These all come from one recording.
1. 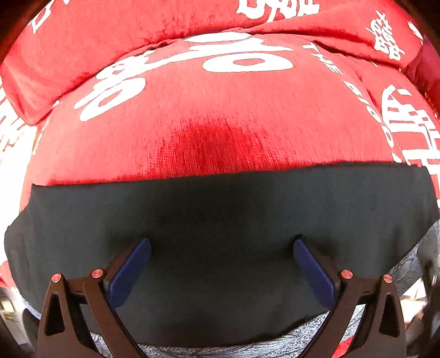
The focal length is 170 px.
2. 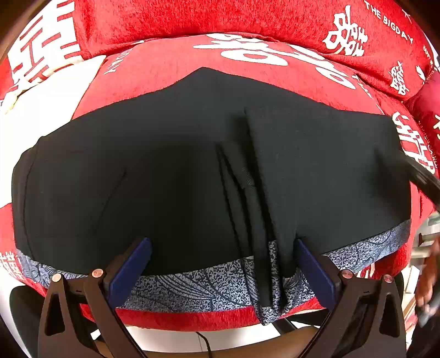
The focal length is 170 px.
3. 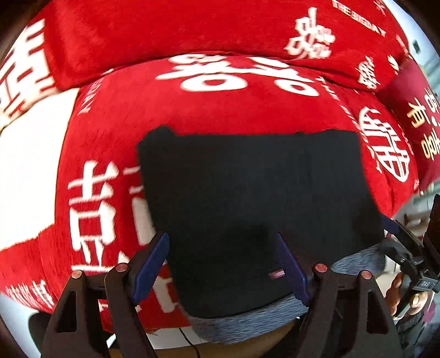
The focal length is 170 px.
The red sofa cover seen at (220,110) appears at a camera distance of 9.5 inches.
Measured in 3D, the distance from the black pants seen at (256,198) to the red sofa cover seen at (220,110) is 5.9 inches.
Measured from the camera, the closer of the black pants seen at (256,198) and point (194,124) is the black pants seen at (256,198).
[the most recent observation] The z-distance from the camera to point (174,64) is 11.5 inches.
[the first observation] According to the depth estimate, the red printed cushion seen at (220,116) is 5.7 inches from the camera.
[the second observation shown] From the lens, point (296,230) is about 4.0 inches away.
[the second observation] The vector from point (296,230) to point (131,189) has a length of 4.6 inches.
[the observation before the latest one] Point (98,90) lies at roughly 6.9 inches from the camera.
